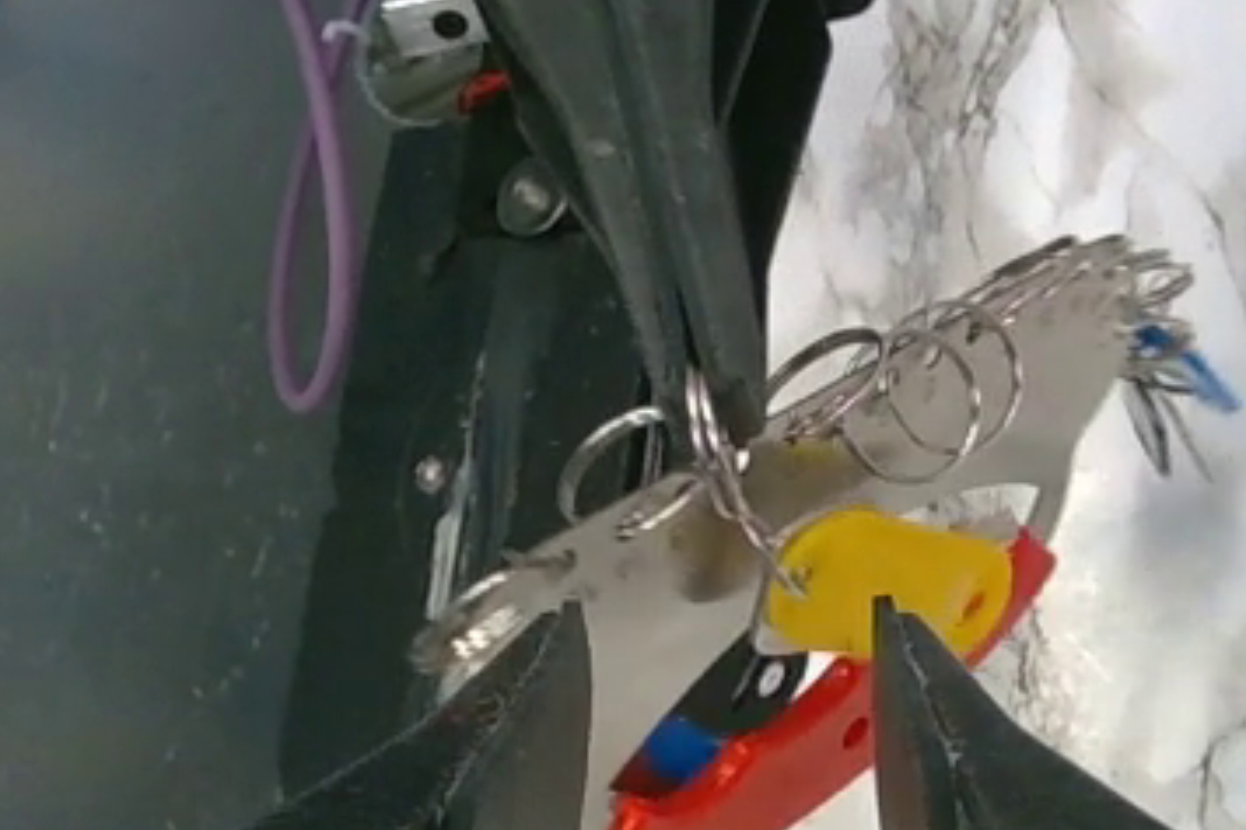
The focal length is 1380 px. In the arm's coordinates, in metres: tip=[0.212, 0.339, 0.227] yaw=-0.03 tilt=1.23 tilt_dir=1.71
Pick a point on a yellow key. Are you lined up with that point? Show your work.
Yellow key: pixel (859, 558)
Where the gripper would land if it went straight down: (1148, 792)
Gap right in the picture ~ -0.005 m
Gap up in the picture ~ 0.021 m
Picture right, in the arm's axes = (cos(yaw), sin(yaw)) = (cos(-0.03), sin(-0.03)) = (1.000, -0.030)
Picture up, in the arm's axes = (-sin(yaw), cos(yaw)) = (0.030, 1.000)
Move = gap right * picture right + gap up * picture up = -0.005 * (1.000, -0.030) + 0.021 * (0.030, 1.000) = (-0.004, 0.021) m
Goal = tip + move = (0.212, 0.339) + (-0.004, 0.021) = (0.208, 0.360) m
Length of the move = sqrt((-0.004)**2 + 0.021**2) = 0.021 m
Lined up (within 0.02 m)? 0.021 >= 0.02, so no
